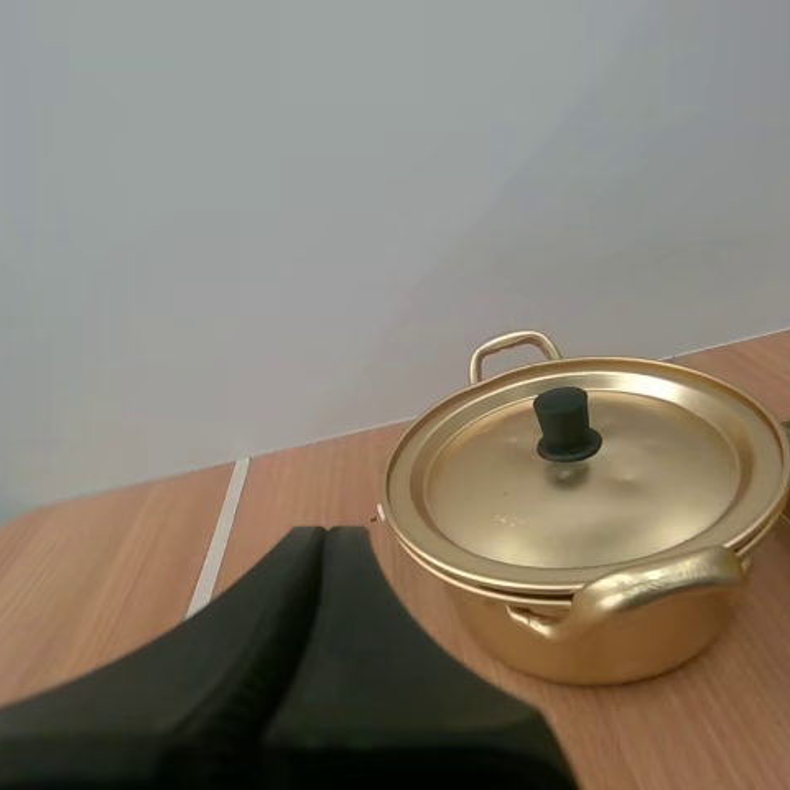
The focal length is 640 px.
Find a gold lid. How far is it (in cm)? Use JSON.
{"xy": [690, 468], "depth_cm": 25.2}
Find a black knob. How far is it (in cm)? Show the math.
Location: (562, 410)
Edge pixels: (564, 387), (570, 461)
Size in pixels = √((570 - 564)² + (461 - 387)²) = 74 px
Physical size ≈ 3.2 cm
Distance from the camera = focal length · physical size / size in pixels = 640 · 3.2 / 74 = 27.7 cm
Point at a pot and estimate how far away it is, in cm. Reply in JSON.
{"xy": [588, 501], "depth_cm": 24.7}
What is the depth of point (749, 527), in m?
0.21
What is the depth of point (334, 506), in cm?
42.0
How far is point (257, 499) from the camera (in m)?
0.45
